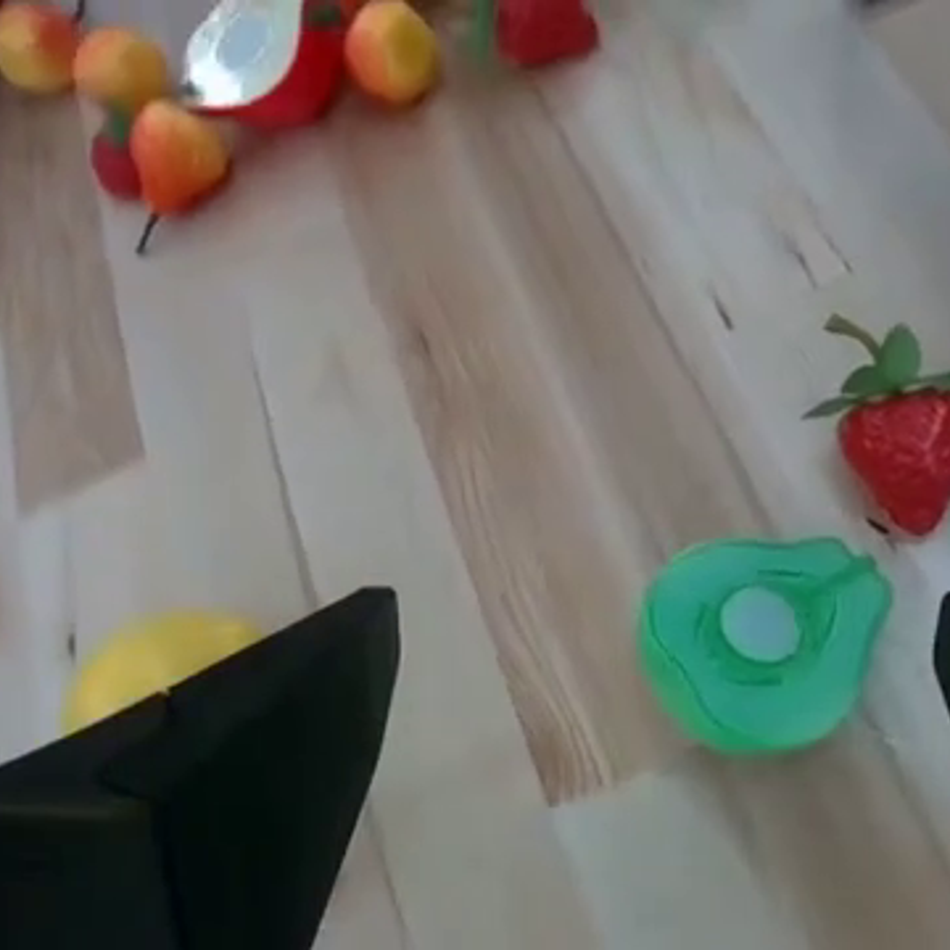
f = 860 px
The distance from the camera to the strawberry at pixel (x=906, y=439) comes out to 19.2 cm.
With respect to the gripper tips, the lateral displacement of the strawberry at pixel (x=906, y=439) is 6.0 cm to the right.
